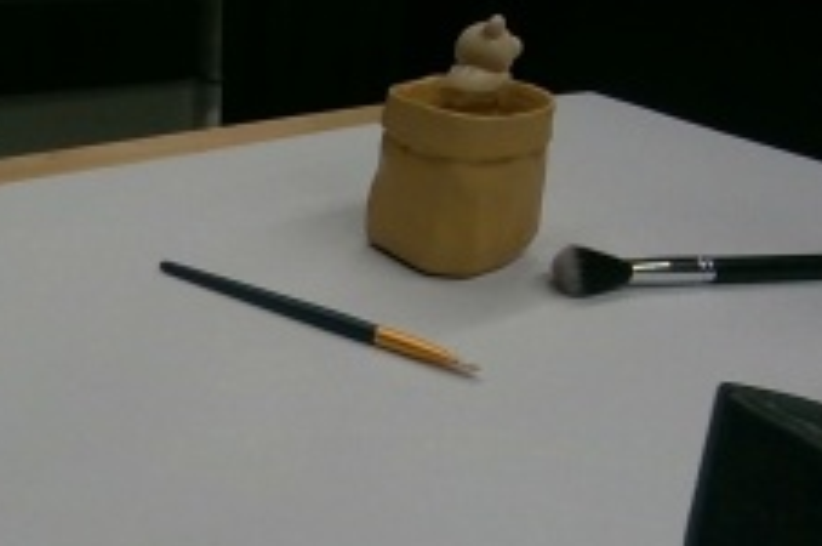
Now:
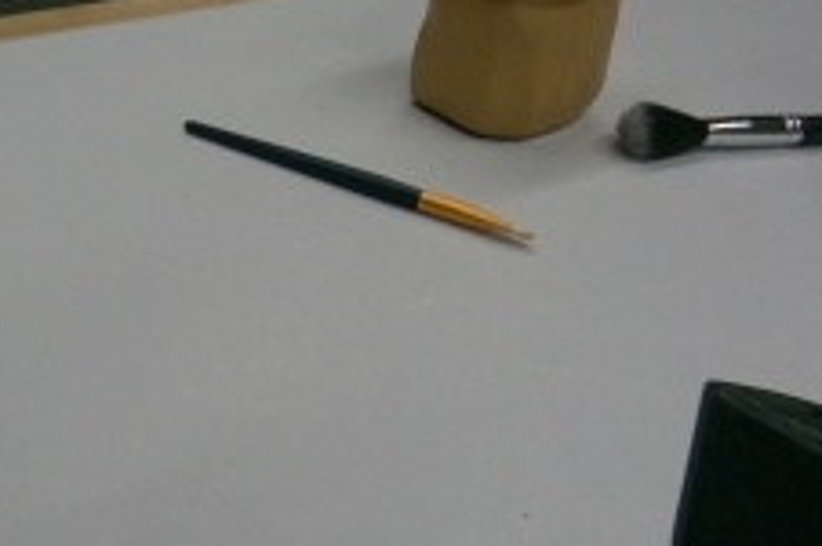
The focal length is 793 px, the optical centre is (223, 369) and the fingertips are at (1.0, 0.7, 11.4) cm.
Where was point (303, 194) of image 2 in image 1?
[268, 328]
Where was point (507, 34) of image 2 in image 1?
[449, 188]
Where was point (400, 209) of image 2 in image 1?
[359, 343]
